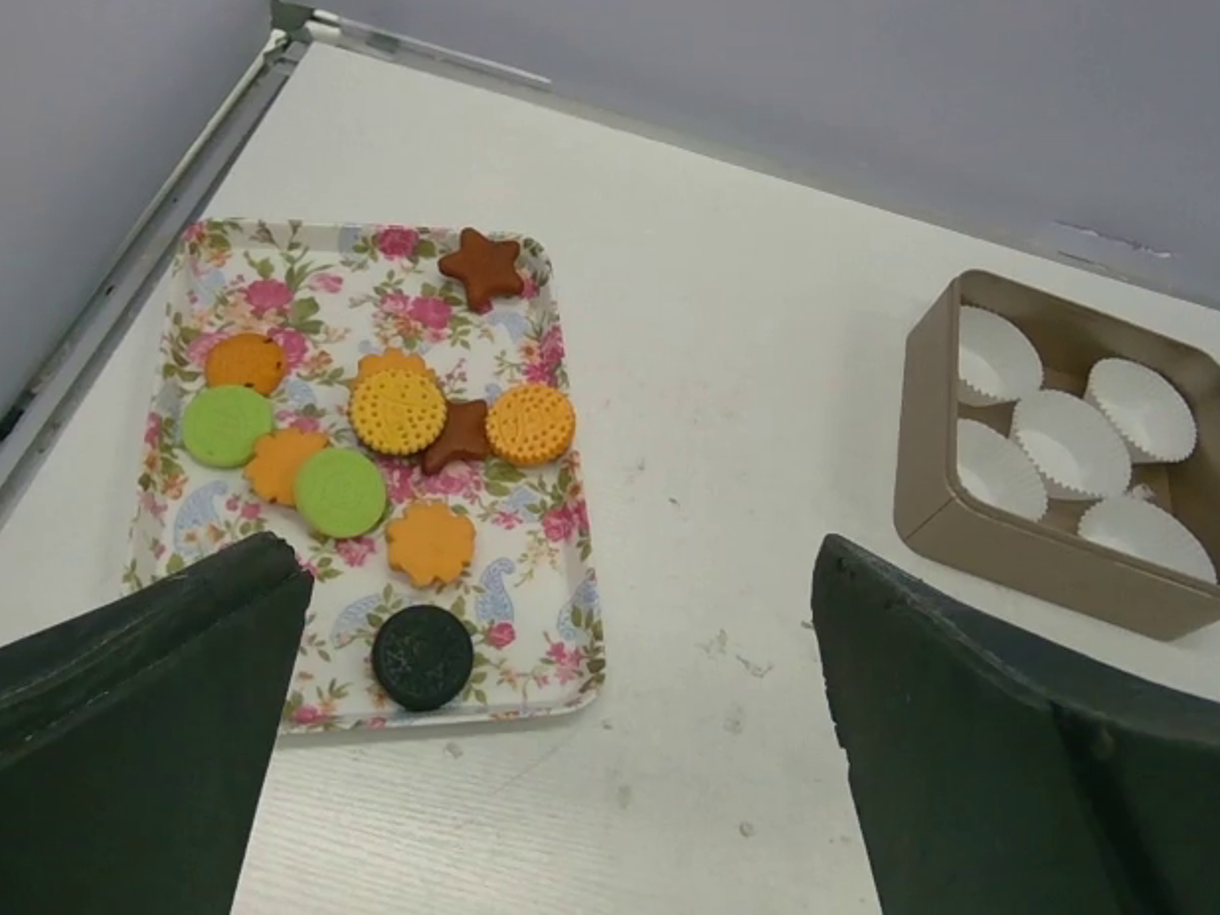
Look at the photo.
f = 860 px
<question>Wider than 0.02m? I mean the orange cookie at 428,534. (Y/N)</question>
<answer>Y.</answer>
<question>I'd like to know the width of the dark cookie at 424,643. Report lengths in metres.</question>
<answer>0.044m.</answer>
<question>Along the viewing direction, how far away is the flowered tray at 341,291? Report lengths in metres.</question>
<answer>0.498m.</answer>
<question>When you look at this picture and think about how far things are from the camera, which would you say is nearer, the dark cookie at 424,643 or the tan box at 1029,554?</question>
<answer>The dark cookie.</answer>
